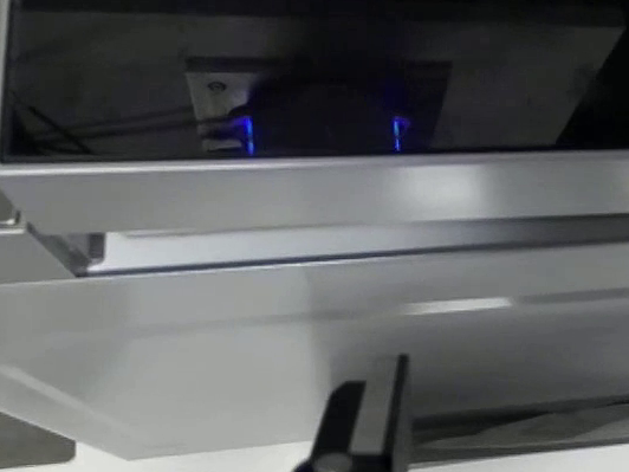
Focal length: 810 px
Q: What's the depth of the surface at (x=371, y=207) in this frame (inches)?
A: Around 6.5 inches
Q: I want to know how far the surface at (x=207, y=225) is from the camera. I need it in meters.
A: Around 0.170 meters
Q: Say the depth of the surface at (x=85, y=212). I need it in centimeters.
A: Around 16.4 centimeters
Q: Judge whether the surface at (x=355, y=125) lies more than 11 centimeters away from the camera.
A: Yes
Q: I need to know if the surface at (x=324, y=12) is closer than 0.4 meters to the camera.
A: Yes
